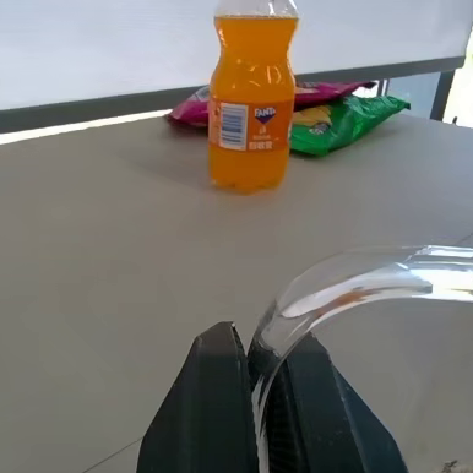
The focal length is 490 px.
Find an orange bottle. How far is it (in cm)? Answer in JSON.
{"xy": [250, 105], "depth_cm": 34.0}
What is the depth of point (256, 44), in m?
0.332
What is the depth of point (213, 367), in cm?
7.4
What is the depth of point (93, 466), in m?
0.159
